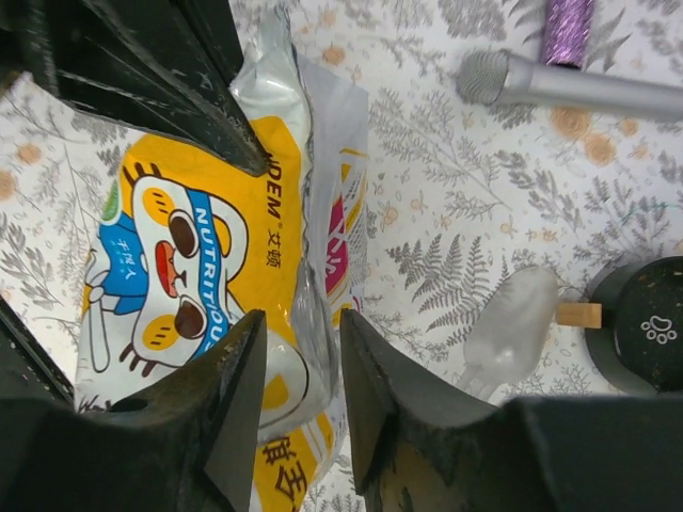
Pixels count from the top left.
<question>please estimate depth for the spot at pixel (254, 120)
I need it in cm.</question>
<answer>16.3</answer>
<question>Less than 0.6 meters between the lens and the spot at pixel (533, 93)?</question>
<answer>Yep</answer>
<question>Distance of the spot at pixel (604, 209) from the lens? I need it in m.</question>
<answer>0.461</answer>
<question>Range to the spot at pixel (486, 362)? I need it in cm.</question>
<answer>41.7</answer>
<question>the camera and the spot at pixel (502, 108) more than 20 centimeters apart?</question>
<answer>Yep</answer>
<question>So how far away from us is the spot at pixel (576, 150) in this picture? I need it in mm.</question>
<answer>465</answer>
